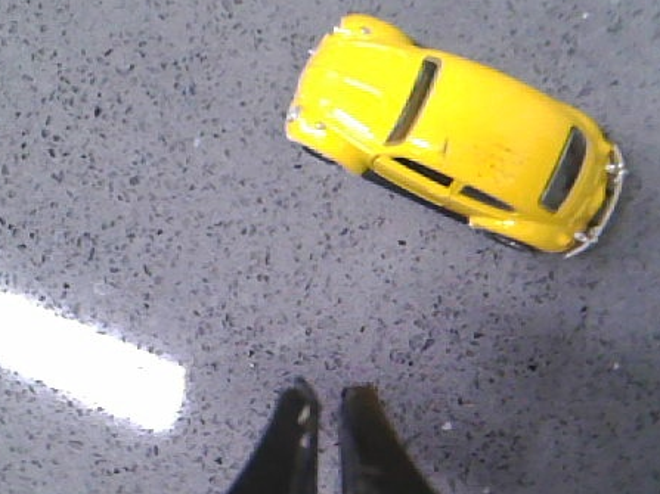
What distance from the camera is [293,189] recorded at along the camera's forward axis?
0.819ft

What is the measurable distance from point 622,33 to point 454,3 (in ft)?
0.196

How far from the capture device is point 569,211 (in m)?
0.226

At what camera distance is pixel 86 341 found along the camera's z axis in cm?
24.4

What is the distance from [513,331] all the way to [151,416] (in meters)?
0.126

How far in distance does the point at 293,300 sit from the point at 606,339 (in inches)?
4.22

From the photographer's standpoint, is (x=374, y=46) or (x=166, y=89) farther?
(x=166, y=89)

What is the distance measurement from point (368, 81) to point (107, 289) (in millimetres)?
112

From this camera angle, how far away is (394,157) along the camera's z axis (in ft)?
0.734

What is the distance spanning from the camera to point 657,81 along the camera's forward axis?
0.255 m

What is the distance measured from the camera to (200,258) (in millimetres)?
247

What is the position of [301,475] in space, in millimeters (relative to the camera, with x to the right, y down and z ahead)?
(-3, 28, 89)

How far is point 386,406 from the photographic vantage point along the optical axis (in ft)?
0.803

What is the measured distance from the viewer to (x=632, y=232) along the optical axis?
251mm

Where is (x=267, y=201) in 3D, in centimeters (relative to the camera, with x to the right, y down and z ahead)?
(-2.1, -1.6, 24.9)

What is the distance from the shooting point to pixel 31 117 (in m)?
0.249

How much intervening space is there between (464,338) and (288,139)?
9.1 cm

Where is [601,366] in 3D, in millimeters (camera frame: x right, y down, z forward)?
(92, 40, 248)

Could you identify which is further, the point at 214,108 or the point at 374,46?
the point at 214,108

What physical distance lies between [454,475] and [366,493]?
0.172 m
